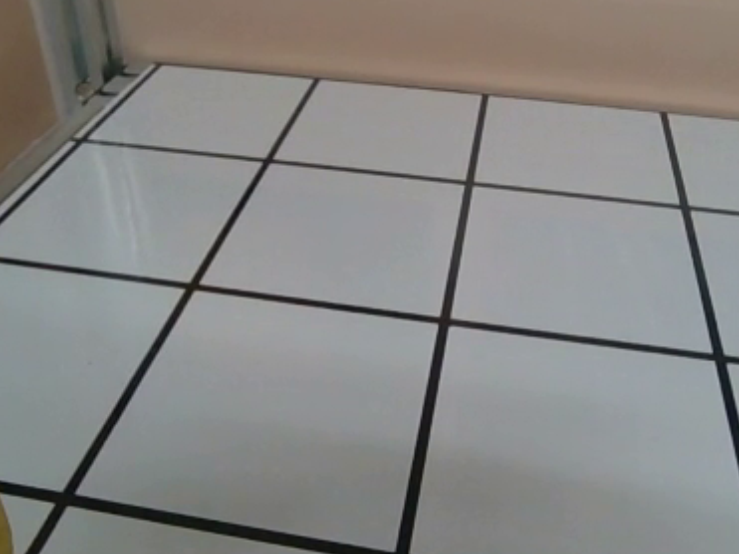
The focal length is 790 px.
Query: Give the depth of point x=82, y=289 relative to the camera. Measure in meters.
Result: approximately 0.311 m
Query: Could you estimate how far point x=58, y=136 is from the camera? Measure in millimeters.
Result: approximately 430 mm
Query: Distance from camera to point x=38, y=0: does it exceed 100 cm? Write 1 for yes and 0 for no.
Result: 0
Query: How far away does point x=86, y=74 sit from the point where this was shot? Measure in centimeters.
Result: approximately 51.5 cm
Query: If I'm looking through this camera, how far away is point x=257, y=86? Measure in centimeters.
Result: approximately 45.7 cm
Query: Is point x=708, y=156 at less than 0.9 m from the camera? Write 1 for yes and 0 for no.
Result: 1
